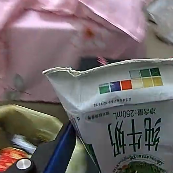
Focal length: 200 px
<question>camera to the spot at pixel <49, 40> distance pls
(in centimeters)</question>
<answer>53.4 cm</answer>
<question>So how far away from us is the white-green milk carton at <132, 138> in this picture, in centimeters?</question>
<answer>10.6 cm</answer>
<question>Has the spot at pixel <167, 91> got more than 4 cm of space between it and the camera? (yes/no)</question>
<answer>yes</answer>
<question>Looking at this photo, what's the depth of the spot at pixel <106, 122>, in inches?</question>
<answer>4.1 in</answer>
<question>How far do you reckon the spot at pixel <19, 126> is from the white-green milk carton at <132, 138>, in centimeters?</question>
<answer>32.5 cm</answer>
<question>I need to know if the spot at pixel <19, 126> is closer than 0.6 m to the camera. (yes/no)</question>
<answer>yes</answer>
